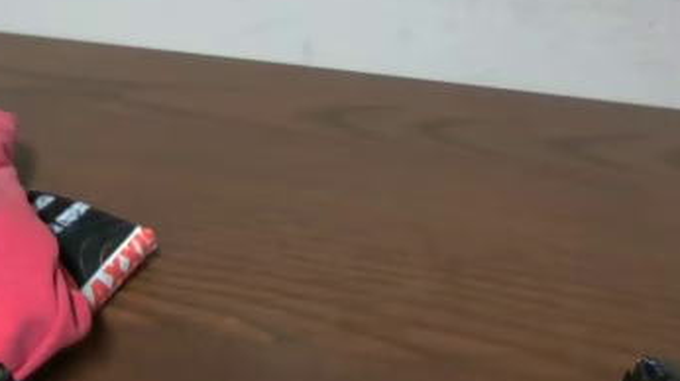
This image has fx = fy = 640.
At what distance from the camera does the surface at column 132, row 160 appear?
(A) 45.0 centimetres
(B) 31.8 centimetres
(A) 45.0 centimetres
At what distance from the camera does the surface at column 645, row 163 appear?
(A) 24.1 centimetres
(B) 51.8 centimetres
(B) 51.8 centimetres
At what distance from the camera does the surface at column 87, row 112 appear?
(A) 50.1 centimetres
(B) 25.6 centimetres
(A) 50.1 centimetres
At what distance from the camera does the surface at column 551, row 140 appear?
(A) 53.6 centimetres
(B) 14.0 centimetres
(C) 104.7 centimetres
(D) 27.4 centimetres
(A) 53.6 centimetres
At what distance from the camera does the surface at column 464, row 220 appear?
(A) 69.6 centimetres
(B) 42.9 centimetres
(B) 42.9 centimetres
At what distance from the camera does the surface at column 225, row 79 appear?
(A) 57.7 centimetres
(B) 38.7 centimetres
(A) 57.7 centimetres
